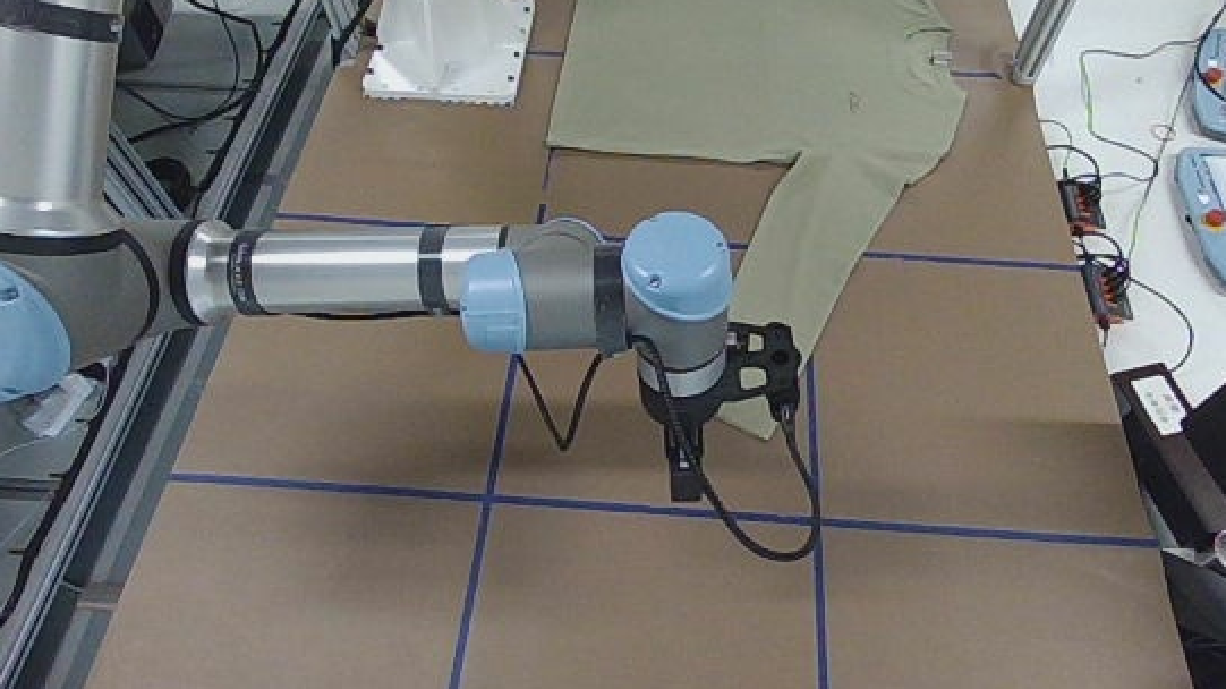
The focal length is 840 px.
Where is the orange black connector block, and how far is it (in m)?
(1084, 207), 1.376 m
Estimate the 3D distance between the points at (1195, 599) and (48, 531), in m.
2.016
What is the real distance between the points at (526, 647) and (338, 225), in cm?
67.5
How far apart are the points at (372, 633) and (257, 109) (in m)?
1.916
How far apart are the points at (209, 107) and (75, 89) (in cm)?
207.9
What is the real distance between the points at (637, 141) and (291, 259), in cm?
72.8
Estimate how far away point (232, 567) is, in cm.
97.6
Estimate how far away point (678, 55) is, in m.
1.483
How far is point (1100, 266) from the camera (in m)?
1.297
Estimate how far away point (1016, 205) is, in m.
1.290
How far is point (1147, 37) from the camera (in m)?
1.678
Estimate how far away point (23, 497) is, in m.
1.763
